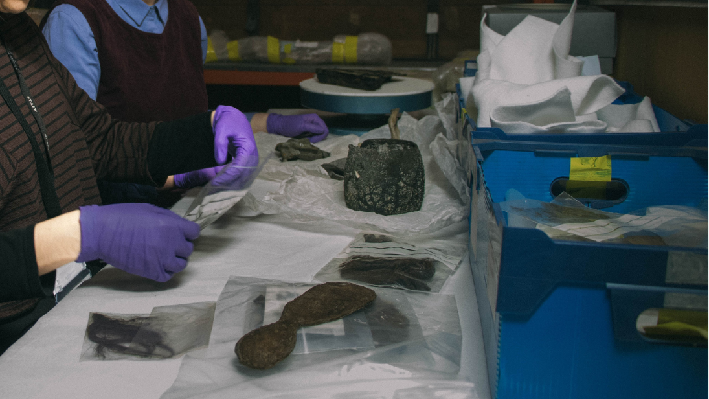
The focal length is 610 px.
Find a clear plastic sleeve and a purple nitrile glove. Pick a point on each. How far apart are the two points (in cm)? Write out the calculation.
Clear plastic sleeve: at (148, 333), depth ≈ 75.7 cm
Purple nitrile glove: at (137, 239), depth ≈ 82.7 cm
Difference in the image plane ≈ 11.9 cm
Depth difference = 82.7 - 75.7 = 7.0 cm
Distance = sqrt(difference in the image plane^2 + depth difference^2) = sqrt(11.9^2 + 7.0^2) = 13.8 cm
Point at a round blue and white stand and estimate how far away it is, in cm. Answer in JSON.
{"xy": [366, 102], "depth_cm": 160.5}
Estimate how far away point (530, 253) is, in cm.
60.8
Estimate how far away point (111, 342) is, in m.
0.74
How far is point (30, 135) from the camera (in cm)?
93.3
